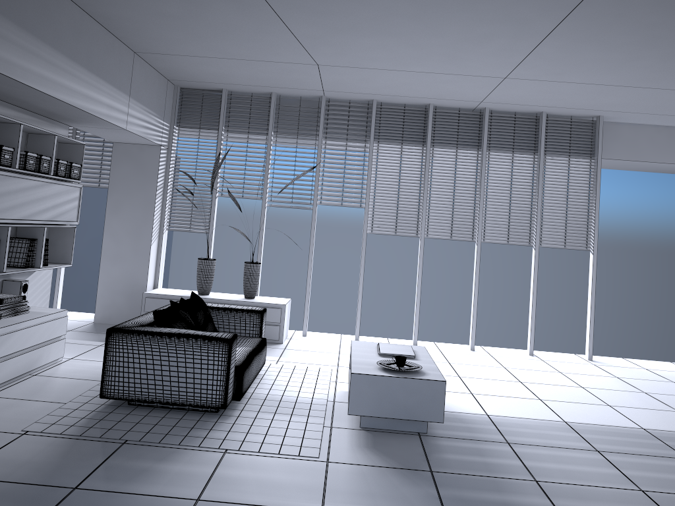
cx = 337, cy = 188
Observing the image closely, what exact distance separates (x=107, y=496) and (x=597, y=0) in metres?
4.17

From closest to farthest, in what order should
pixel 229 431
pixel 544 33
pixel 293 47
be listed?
pixel 229 431
pixel 544 33
pixel 293 47

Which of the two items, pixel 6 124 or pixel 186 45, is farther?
pixel 186 45

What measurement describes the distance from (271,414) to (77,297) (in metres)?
12.4

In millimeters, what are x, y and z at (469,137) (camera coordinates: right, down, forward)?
(1696, -659, 7493)

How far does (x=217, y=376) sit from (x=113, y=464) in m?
0.96

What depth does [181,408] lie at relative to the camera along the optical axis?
409 cm

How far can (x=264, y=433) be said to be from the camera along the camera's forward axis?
148 inches

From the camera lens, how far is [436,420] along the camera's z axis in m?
3.92

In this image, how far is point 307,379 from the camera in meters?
5.20

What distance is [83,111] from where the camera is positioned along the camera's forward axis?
5.13 metres

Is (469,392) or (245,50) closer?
(469,392)

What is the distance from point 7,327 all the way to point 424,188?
15.7 feet

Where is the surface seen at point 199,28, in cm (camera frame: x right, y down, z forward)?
(-124, -144, 521)

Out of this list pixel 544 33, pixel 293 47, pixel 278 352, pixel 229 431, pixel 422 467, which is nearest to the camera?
pixel 422 467

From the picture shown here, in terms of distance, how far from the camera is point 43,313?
4913 millimetres

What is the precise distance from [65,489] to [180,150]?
5.21 m

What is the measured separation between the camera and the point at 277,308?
22.0 feet

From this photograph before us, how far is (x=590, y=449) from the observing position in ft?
13.0

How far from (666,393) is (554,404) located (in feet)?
5.08

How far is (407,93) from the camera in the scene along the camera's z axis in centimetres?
702

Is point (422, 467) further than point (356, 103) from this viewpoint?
No

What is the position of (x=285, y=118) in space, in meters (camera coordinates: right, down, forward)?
(-0.67, -0.91, 7.58)
